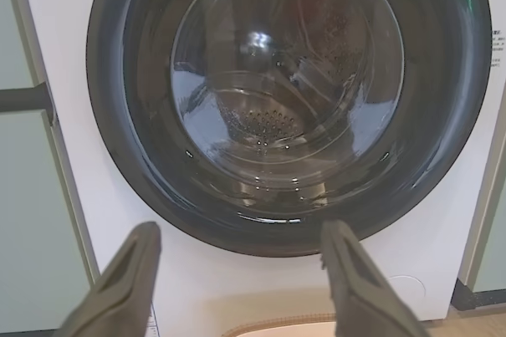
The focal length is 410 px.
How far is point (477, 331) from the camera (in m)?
0.750
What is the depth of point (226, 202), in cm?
57.1
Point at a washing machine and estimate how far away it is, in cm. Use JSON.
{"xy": [276, 30], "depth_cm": 50.4}
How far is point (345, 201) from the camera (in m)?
0.576
